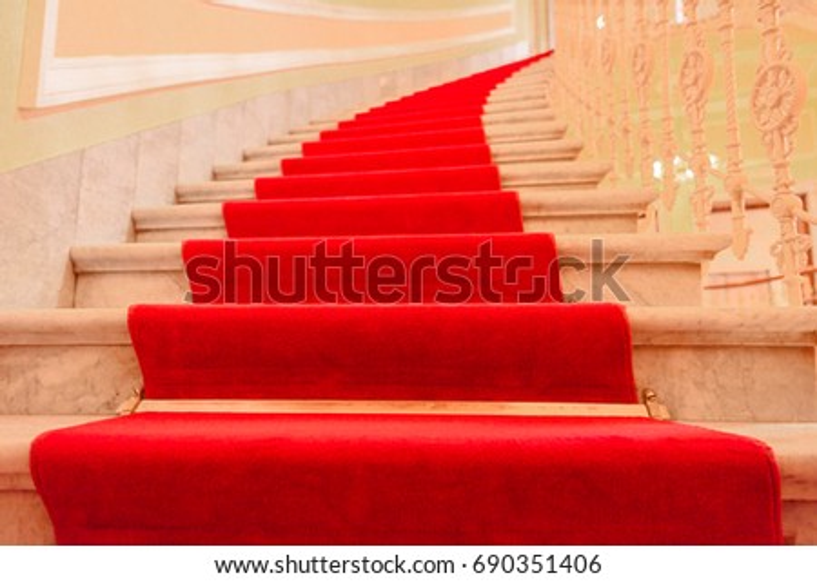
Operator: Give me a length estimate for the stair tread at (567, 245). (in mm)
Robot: about 1637mm
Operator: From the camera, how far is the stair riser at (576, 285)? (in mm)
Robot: about 1822mm
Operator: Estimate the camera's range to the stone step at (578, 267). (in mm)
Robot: about 1824mm
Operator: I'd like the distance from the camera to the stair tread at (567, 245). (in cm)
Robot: about 181.3cm
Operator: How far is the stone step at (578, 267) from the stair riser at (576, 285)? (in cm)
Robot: about 4.3cm
